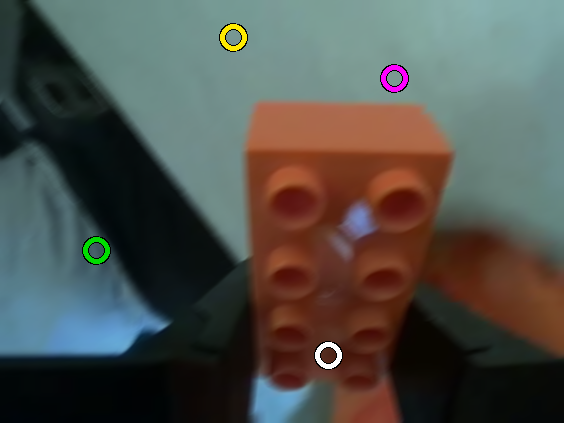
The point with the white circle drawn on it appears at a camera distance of 8.5 cm.
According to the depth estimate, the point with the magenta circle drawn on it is 19.3 cm from the camera.
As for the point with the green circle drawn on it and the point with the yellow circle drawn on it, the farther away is the point with the green circle drawn on it.
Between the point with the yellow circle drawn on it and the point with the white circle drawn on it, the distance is 21.6 cm.
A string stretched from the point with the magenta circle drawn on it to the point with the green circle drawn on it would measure 46.7 cm.
